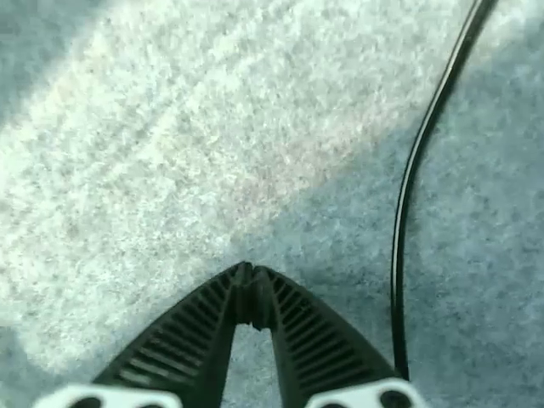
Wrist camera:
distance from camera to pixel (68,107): 13.0 centimeters
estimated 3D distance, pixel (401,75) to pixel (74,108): 10.9 centimeters
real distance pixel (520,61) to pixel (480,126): 2.2 centimeters
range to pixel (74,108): 13.0 centimeters
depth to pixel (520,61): 12.1 centimeters
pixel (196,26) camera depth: 12.1 centimeters
